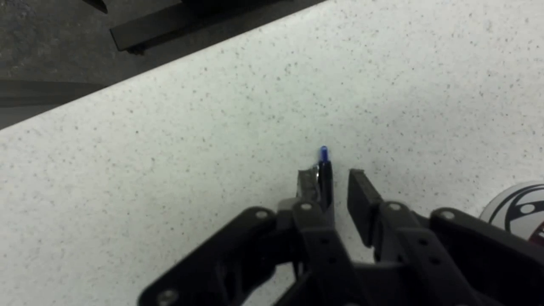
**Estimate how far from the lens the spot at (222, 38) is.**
Approx. 0.999 m.

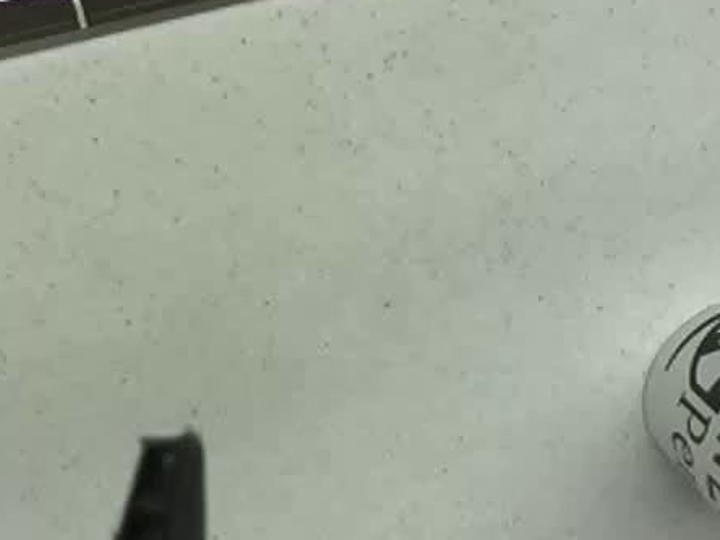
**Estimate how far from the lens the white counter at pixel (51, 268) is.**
Approx. 0.444 m.

